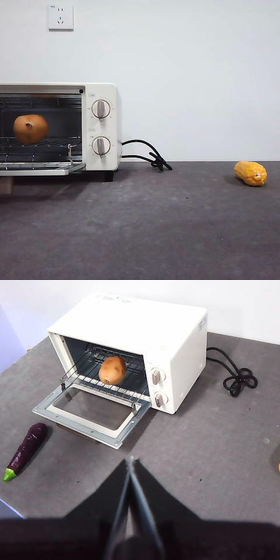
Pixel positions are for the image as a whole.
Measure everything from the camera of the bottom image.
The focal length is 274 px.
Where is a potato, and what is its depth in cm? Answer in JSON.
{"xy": [111, 370], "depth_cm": 67.6}
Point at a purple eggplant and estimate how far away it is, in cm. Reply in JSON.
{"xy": [27, 448], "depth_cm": 69.0}
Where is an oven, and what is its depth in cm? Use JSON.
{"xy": [140, 319], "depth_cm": 67.8}
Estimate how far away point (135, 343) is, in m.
0.613
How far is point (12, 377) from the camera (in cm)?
94.8
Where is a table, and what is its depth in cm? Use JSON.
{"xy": [207, 451], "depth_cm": 64.2}
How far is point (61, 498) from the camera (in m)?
0.620
